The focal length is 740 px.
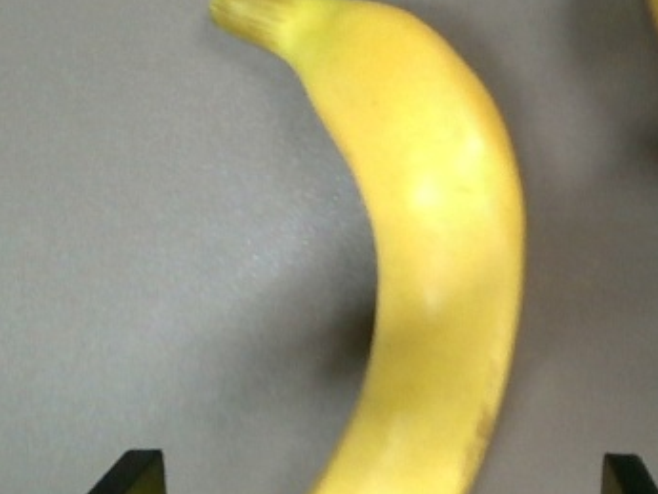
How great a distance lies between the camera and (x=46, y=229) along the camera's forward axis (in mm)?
221

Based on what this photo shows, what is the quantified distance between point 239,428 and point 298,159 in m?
0.079

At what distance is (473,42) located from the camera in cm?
19.3

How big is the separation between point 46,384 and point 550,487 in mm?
148

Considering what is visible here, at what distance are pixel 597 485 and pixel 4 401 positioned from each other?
0.173m

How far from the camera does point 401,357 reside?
173 millimetres

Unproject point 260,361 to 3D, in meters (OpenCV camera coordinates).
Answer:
(-0.019, 0.032, 0.216)

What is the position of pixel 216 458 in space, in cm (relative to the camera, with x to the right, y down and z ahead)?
(-3.2, 6.1, 22.3)

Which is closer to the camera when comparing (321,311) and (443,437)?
(443,437)

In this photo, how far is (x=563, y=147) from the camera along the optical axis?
192mm

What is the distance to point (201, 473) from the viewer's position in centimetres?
22.4

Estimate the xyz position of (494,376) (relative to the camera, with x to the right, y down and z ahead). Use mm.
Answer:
(39, 30, 170)

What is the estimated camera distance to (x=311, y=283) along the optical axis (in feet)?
0.690

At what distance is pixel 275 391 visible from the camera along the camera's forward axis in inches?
8.53

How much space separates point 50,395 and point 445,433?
0.121m

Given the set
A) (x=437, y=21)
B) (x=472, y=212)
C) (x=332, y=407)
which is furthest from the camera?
(x=332, y=407)

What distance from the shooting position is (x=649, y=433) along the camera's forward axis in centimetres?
19.9

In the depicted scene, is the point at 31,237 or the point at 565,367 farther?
the point at 31,237

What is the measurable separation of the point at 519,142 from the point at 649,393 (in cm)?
7.9

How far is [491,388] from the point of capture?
0.559ft

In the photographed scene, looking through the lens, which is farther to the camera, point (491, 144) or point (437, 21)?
point (437, 21)

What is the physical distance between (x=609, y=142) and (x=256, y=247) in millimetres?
101

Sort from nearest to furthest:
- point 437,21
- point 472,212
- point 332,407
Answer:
1. point 472,212
2. point 437,21
3. point 332,407
